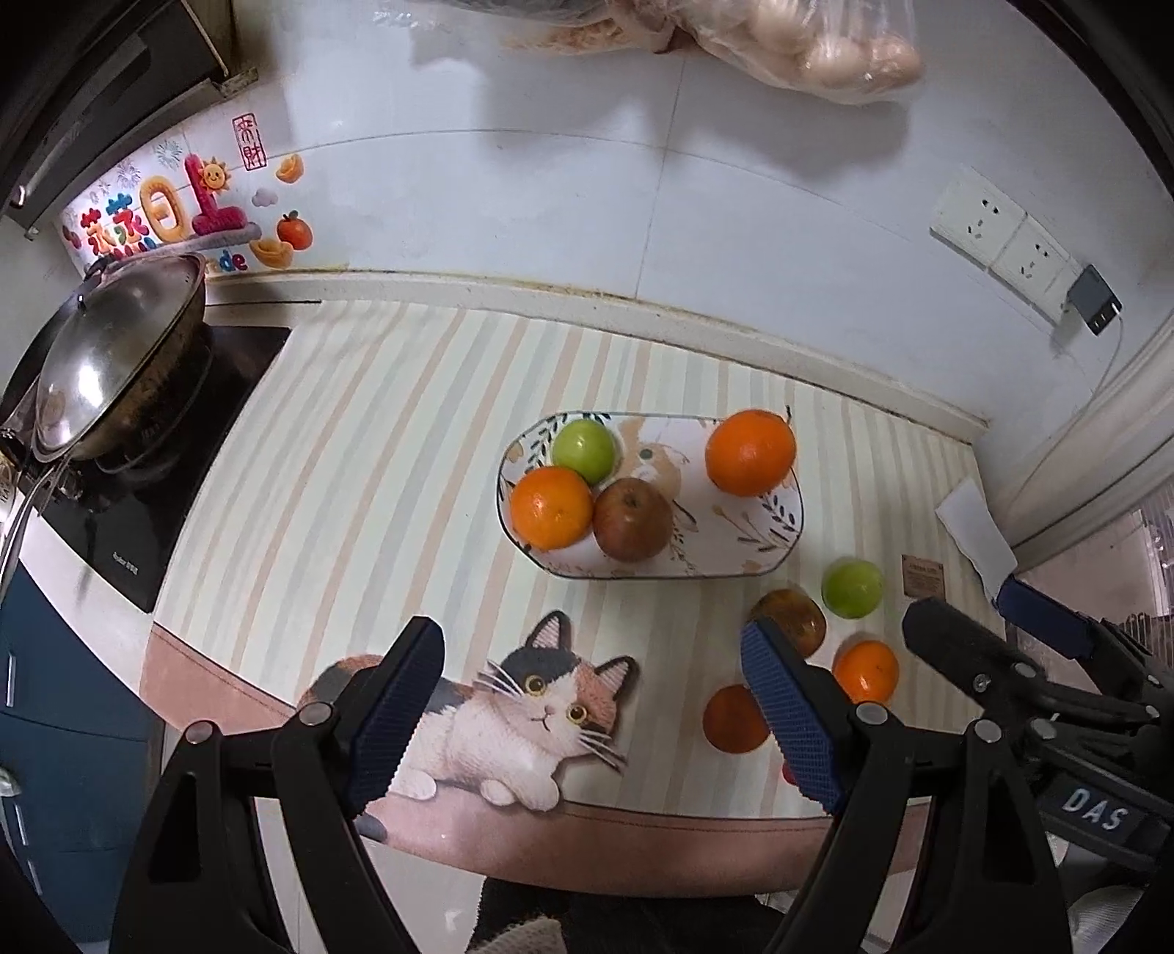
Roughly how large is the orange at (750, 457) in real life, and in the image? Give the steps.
Actual size ≈ 7.4 cm
Edge pixels: (750, 409), (750, 496)
Size in pixels = 496 - 409 = 87 px
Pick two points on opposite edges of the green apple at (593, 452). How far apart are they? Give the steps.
Actual size ≈ 5.3 cm
Edge pixels: (557, 433), (614, 464)
Size in pixels = √((614 - 557)² + (464 - 433)²) = 65 px
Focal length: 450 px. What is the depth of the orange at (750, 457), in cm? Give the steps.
Depth = focal length × actual size / size in pixels = 450 × 7.4 / 87 = 38.3 cm
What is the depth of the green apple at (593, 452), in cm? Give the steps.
Depth = focal length × actual size / size in pixels = 450 × 5.3 / 65 = 36.7 cm
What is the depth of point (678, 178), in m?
0.326
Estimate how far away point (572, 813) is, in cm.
28.2
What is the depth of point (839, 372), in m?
0.474
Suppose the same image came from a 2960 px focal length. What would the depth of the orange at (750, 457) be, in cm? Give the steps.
Depth = focal length × actual size / size in pixels = 2960 × 7.4 / 87 = 251.8 cm
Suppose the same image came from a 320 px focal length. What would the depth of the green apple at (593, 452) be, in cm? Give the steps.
Depth = focal length × actual size / size in pixels = 320 × 5.3 / 65 = 26.1 cm
